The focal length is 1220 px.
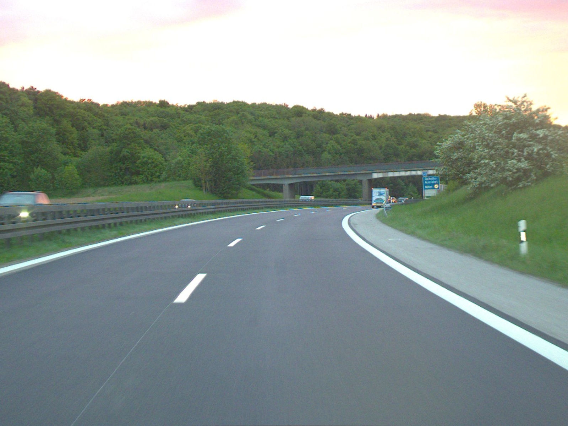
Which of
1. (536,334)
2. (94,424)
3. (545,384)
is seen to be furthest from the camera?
(536,334)

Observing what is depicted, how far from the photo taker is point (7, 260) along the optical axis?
81.9 feet

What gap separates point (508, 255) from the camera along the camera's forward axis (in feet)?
87.2

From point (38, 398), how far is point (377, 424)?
2565 millimetres

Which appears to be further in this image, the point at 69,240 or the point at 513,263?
the point at 69,240

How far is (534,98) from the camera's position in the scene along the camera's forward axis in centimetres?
5610

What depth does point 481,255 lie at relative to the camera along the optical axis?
28.7 metres

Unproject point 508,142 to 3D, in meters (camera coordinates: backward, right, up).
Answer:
(-57.02, 10.55, 3.29)

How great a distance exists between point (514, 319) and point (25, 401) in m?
7.36

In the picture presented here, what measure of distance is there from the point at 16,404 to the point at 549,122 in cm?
5123

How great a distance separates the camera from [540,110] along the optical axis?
188 feet

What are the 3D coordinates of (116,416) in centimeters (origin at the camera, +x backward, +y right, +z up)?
(-829, -114, -138)

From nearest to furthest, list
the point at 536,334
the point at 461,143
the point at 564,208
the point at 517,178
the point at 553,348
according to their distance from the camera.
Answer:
the point at 553,348
the point at 536,334
the point at 564,208
the point at 517,178
the point at 461,143

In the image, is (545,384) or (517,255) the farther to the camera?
(517,255)

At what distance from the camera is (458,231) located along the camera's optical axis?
130 ft

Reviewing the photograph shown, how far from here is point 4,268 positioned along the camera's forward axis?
22962mm

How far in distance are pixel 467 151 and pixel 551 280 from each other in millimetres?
46497

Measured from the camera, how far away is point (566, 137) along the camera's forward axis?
5604 cm

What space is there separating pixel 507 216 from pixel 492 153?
14.1 m

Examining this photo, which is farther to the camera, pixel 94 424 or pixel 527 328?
pixel 527 328

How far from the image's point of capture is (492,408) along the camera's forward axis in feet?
28.2

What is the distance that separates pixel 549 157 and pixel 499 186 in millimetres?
7286

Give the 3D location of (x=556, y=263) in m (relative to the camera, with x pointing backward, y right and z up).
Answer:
(-22.30, 4.99, -0.92)
